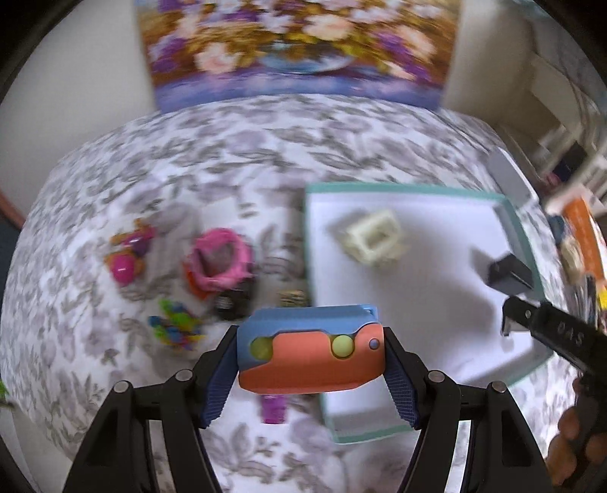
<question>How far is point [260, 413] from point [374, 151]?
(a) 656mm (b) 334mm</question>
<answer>b</answer>
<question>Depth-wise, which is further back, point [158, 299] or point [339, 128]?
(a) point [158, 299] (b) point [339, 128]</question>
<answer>b</answer>
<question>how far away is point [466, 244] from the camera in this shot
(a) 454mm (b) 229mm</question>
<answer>b</answer>
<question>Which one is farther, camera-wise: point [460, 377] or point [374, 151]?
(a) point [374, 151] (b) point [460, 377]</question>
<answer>a</answer>
